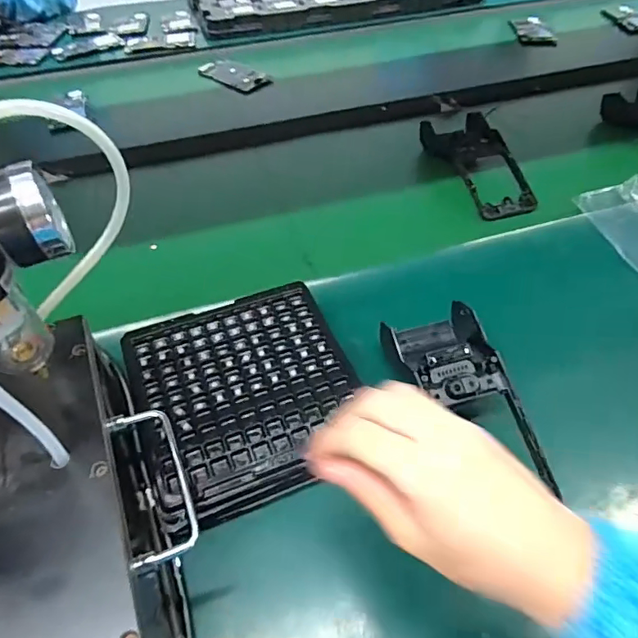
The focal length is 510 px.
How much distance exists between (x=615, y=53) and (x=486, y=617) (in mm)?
1490

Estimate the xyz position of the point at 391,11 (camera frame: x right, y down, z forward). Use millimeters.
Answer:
(145, -612, 1047)

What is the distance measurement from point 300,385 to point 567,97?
0.620 metres

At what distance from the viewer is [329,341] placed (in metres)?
0.415

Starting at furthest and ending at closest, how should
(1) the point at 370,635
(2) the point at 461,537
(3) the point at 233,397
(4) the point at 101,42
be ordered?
(4) the point at 101,42 > (3) the point at 233,397 > (1) the point at 370,635 > (2) the point at 461,537

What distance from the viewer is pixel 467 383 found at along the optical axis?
39.3 centimetres

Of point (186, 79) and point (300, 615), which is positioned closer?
point (300, 615)

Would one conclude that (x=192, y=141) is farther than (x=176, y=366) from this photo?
Yes

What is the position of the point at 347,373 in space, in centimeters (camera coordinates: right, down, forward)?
(2.2, 4.3, 39.6)

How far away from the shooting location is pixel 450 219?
62.9 cm

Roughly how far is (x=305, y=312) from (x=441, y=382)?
127mm

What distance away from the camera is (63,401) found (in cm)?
29.7

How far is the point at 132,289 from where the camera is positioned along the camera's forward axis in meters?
0.498

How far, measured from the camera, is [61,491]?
0.278m

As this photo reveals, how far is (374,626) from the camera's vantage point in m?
0.327

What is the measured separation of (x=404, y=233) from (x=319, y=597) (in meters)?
0.414

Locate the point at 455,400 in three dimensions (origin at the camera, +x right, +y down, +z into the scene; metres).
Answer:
(0.104, 0.063, 0.387)

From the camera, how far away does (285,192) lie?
30.15 inches

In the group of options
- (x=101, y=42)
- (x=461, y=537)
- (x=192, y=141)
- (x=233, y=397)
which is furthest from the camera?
(x=101, y=42)

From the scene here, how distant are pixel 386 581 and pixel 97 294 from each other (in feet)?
1.145

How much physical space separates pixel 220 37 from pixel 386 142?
0.479 meters

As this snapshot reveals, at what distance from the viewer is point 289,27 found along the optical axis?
102.8cm

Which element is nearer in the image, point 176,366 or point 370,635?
point 370,635
